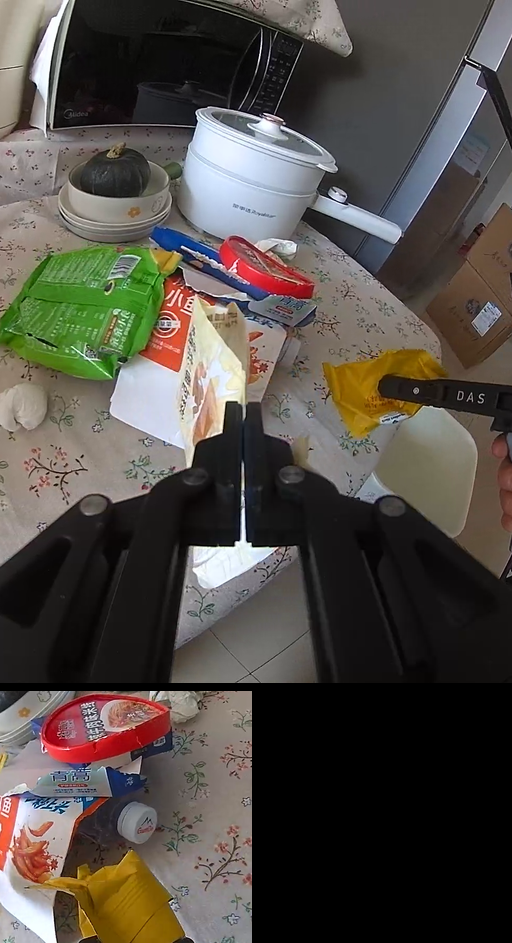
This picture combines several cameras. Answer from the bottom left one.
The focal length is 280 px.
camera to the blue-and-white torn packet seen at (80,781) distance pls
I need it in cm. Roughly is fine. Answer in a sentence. Seen from the camera, the blue-and-white torn packet seen at (80,781) lies at a depth of 19 cm.
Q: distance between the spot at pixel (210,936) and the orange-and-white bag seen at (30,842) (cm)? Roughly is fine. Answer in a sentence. Taking depth into account, the spot at pixel (210,936) and the orange-and-white bag seen at (30,842) are 16 cm apart.
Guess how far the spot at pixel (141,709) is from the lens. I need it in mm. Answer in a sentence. From the viewpoint of this photo, the spot at pixel (141,709) is 250 mm away.
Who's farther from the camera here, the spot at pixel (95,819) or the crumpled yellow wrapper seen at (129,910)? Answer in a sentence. Between the spot at pixel (95,819) and the crumpled yellow wrapper seen at (129,910), the greater distance from the camera belongs to the spot at pixel (95,819).
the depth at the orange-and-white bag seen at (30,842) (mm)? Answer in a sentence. The orange-and-white bag seen at (30,842) lies at roughly 215 mm from the camera.
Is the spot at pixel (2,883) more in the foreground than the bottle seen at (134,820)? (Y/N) N
